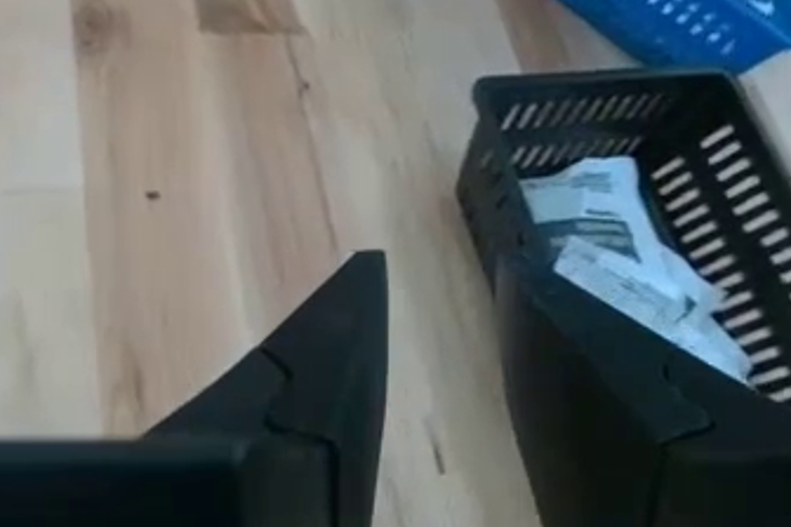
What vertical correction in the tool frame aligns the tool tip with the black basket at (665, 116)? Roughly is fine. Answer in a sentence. It's 3 cm down.
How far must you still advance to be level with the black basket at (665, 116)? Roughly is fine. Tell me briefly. The black basket at (665, 116): 17 cm.
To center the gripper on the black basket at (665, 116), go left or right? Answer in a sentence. That's right.
